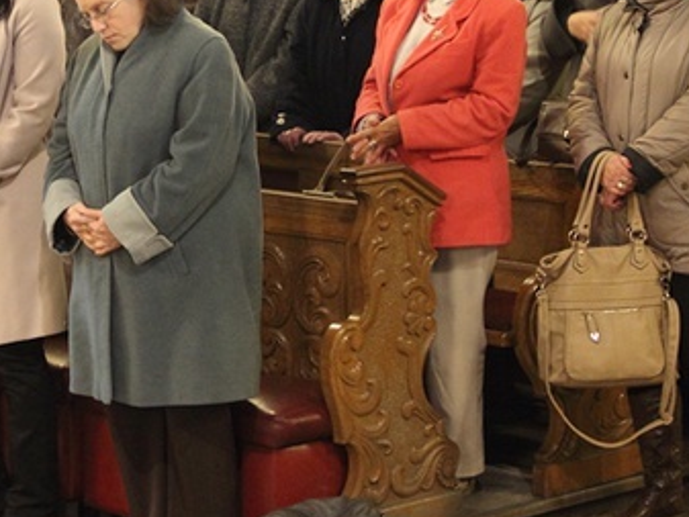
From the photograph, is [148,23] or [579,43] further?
[579,43]

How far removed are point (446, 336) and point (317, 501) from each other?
0.71 metres

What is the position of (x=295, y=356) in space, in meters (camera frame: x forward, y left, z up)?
(5.48, 0.13, -0.26)

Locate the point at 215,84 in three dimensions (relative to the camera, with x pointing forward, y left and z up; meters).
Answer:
(4.93, 0.31, 0.42)

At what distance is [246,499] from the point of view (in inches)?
207

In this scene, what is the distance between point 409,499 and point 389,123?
1005 mm

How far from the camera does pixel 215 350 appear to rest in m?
4.95

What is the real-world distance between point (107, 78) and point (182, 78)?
21cm

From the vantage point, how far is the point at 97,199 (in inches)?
198

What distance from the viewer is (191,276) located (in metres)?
4.96

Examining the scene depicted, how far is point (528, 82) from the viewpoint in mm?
6091

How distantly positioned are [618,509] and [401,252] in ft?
3.44

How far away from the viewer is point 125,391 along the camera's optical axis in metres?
4.99

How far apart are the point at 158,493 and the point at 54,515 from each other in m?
0.58

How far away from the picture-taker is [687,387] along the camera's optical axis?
223 inches

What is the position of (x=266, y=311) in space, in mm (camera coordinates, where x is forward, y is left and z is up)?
(5535, 212, -145)

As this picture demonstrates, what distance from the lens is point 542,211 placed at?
6.03 meters

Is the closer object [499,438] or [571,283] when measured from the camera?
[571,283]

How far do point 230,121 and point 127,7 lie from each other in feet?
1.27

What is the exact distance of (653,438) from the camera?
5.65m

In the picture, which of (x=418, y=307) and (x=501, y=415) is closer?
(x=418, y=307)
